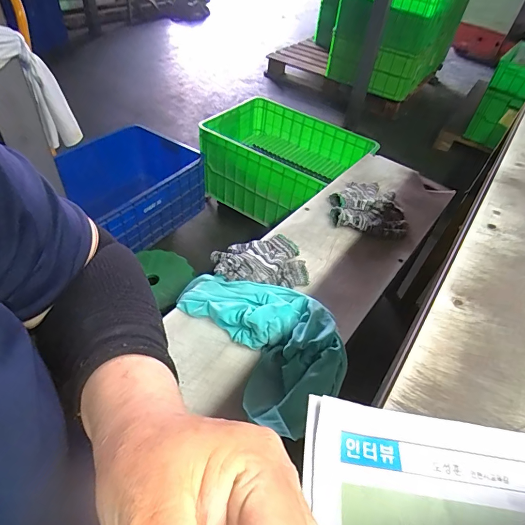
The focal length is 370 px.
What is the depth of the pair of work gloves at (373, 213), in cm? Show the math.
Endpoints: (328, 199), (404, 213)
Real size ≈ 21.4 cm
Size in pixels = sqrt((404 - 328)^2 + (213 - 199)^2) = 77 px
Depth = focal length * real size / size in pixels = 370 * 21.4 / 77 = 102.8 cm
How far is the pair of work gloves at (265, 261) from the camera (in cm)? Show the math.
Endpoints: (213, 272), (299, 252)
Real size ≈ 19.9 cm
Size in pixels = sqrt((299 - 213)^2 + (272 - 252)^2) = 88 px
Depth = focal length * real size / size in pixels = 370 * 19.9 / 88 = 83.7 cm
